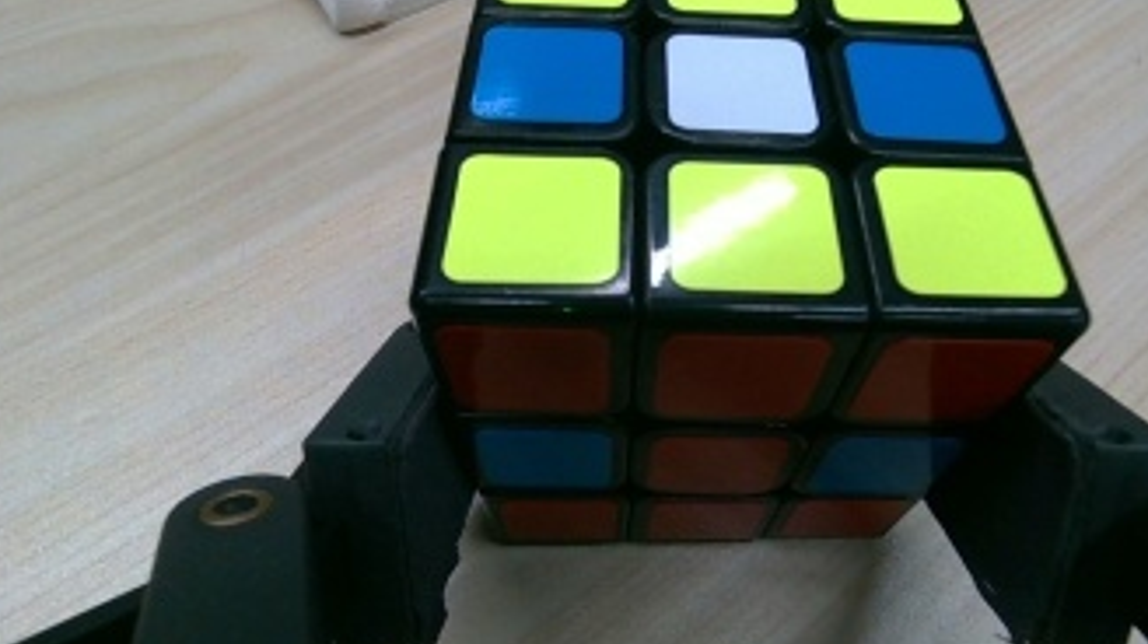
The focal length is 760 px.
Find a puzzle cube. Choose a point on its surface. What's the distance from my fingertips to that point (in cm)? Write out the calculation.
Where the fingertips would meet: pixel (698, 376), depth ~ 11.4 cm
Puzzle cube: pixel (743, 285), depth ~ 6.1 cm
Forward = object depth - fingertip depth = 6.1 - 11.4 = -5.3 cm
Right of the fingertips ~ -0.1 cm
Down from the fingertips ~ -1.1 cm
Straight-line distance = sqrt(forward**2 + right**2 + down**2) = sqrt((-5.3)**2 + (-0.1)**2 + (-1.1)**2) = 5.4 cm
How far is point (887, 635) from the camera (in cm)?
10.4
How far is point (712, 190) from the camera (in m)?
0.07
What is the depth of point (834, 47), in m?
0.08
